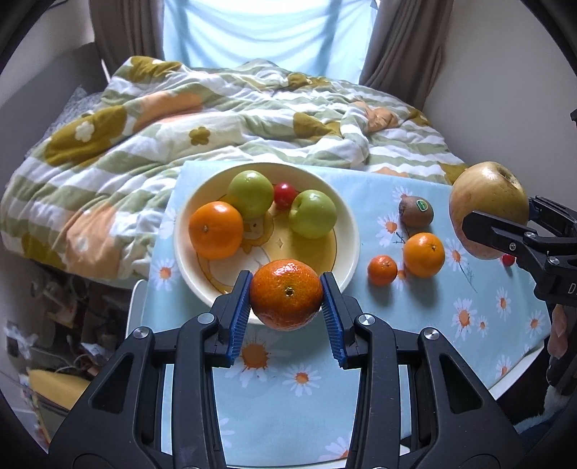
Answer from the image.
[request] Suppose a toss meant for the apple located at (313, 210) hit the kiwi instead. Did it go wide to the right or left of the target, as seen by the camera?
[reply] right
[request] To push the kiwi toward the apple, should I put my hand on the left or right side of the kiwi, as seen from the camera?
[reply] right
